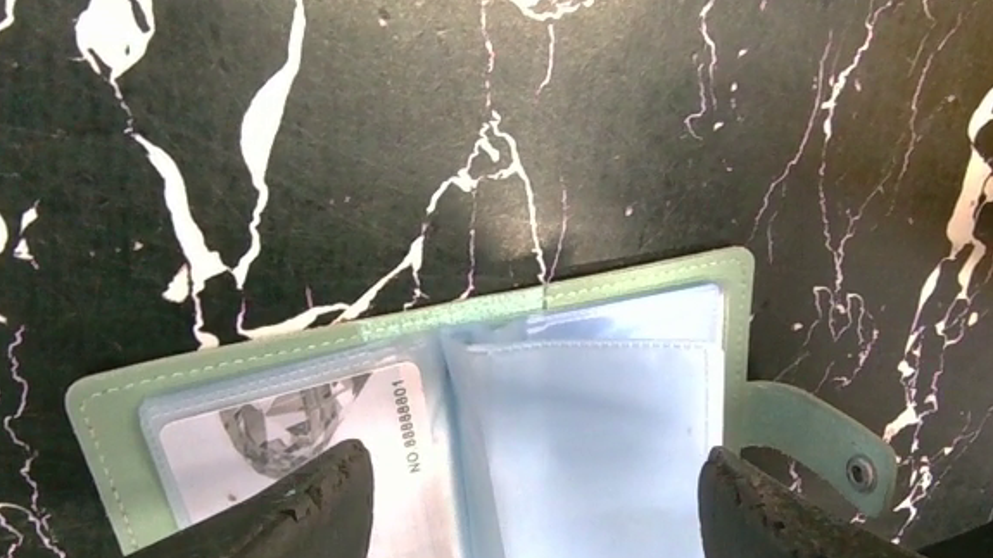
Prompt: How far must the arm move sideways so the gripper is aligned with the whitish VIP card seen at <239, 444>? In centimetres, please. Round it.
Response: left by 6

